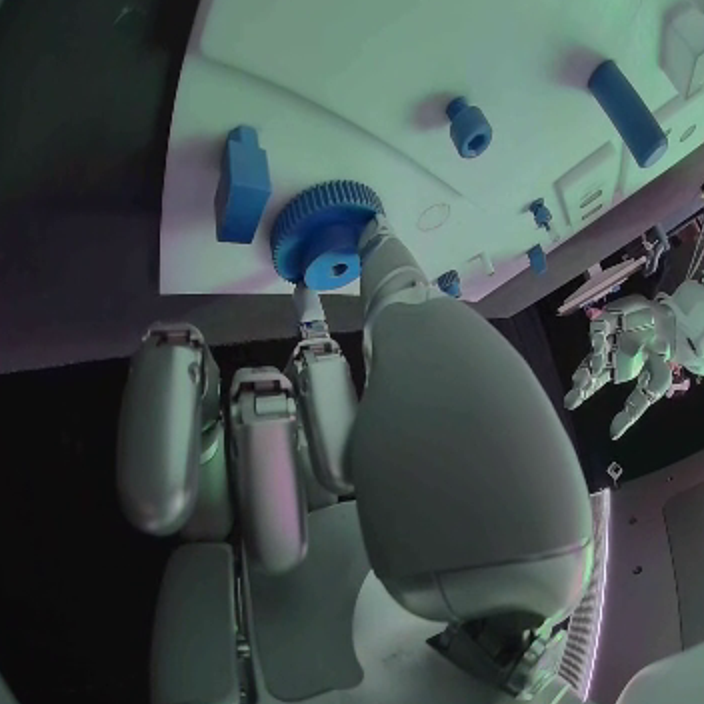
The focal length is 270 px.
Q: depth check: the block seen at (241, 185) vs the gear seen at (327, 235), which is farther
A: gear
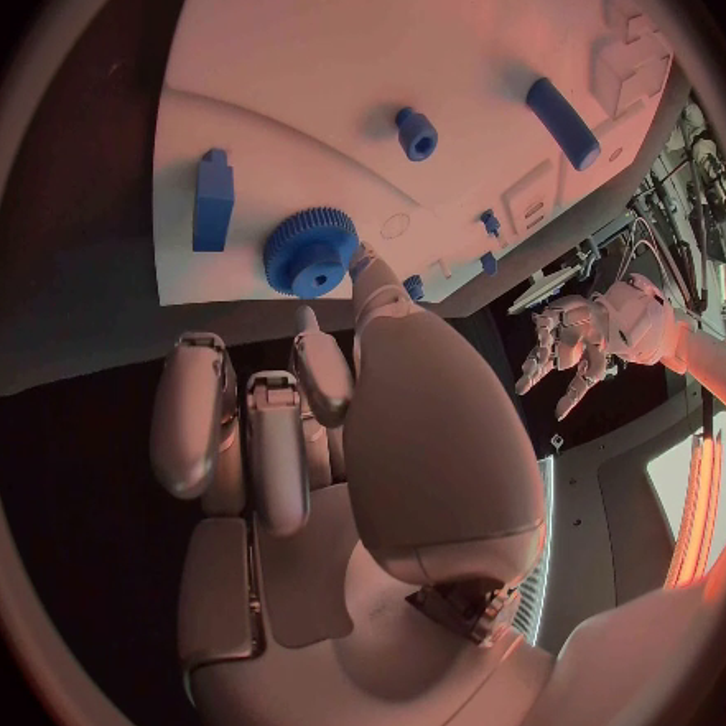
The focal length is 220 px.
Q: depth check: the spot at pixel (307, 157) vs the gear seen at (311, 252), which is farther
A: gear seen at (311, 252)
